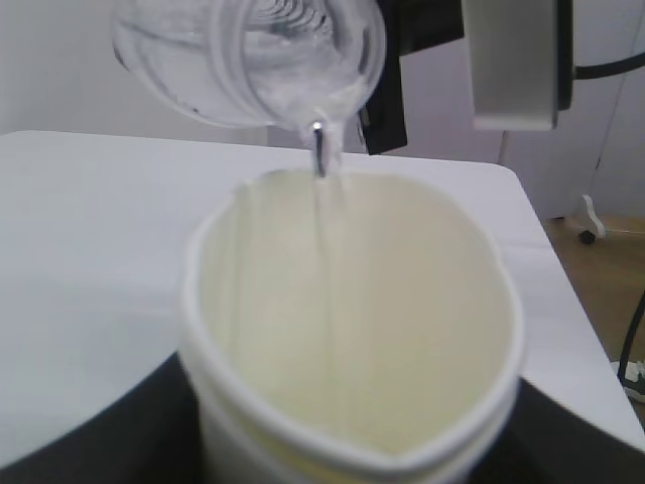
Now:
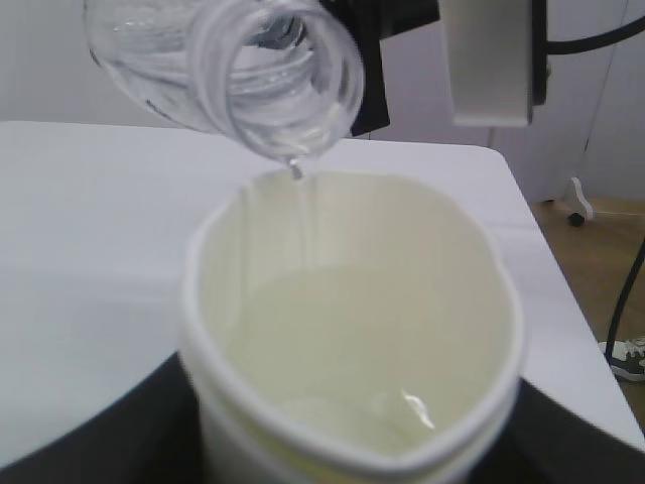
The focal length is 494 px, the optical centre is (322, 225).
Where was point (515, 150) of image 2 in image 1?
[527, 167]
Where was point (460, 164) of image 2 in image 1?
[472, 180]
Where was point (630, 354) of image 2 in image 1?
[641, 375]
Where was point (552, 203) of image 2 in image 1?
[563, 220]
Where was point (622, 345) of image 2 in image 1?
[633, 366]
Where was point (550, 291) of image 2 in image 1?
[562, 309]
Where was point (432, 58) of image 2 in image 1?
[445, 75]
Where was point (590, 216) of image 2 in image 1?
[601, 234]
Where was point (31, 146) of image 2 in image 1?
[52, 156]
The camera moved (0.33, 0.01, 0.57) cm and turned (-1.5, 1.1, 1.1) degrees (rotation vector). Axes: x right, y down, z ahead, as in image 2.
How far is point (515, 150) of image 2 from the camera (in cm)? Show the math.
Match in image 1: (527, 167)
Lens distortion: small
Without the rotation = (527, 167) rotated by (1.5, -1.1, -1.1) degrees = (515, 151)
Shift in y = 151 - 150 = 1 px, too small to triangulate
Estimated depth ≈ 164.3 cm
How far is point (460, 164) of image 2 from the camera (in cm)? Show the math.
Match in image 1: (472, 180)
Lens distortion: small
Without the rotation = (472, 180) rotated by (1.5, -1.1, -1.1) degrees = (461, 164)
Shift in x = 461 - 460 = 1 px, too small to triangulate
Estimated depth ≈ 50.3 cm
